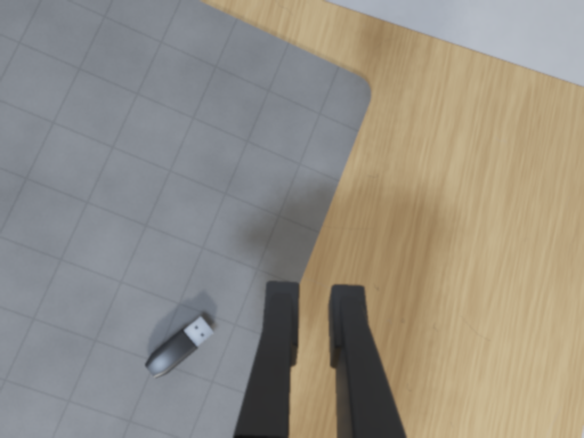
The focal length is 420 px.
As far as I can tell, the USB stick seen at (178,348) is 231 mm from the camera.
As far as I can tell, the point at (34,220) is 232 mm from the camera.
As far as I can tell, the point at (50,103) is 237 mm from the camera.
